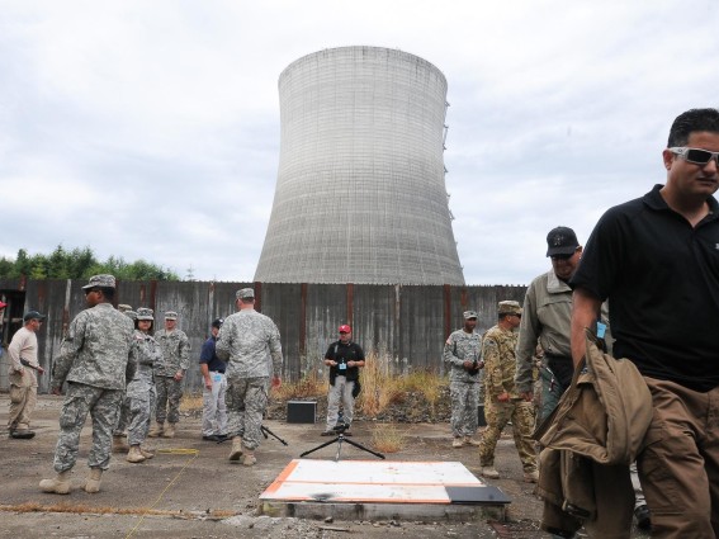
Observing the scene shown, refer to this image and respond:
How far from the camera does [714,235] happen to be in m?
1.87

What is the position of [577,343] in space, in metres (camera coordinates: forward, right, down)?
(1.83, 0.66, 0.22)

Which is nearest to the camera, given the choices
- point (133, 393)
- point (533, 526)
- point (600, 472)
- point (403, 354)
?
point (600, 472)

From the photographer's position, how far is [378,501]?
341cm

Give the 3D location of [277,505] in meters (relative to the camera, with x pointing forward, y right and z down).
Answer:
(3.38, -0.46, 1.32)

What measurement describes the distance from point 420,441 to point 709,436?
5689 millimetres

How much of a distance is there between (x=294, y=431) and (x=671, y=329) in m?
6.89

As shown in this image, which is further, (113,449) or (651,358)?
(113,449)

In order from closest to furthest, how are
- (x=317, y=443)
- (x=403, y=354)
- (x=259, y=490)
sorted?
(x=259, y=490) < (x=317, y=443) < (x=403, y=354)

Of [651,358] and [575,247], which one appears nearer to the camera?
[651,358]

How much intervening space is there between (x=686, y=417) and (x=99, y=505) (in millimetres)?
3389

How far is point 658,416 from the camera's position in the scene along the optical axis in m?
1.65

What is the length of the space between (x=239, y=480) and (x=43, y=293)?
10.5m

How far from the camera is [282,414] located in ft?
32.0

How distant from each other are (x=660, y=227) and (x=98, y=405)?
3853mm

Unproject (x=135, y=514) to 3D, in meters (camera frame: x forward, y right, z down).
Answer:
(3.39, -1.26, 1.37)

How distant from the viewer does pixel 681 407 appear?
1677 millimetres

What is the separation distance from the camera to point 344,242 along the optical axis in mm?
16096

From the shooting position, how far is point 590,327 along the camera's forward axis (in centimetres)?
184

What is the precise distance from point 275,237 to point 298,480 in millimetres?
13422

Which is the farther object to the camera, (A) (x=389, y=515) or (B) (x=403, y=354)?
(B) (x=403, y=354)

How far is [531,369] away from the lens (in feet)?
12.8

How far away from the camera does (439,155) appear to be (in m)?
17.5
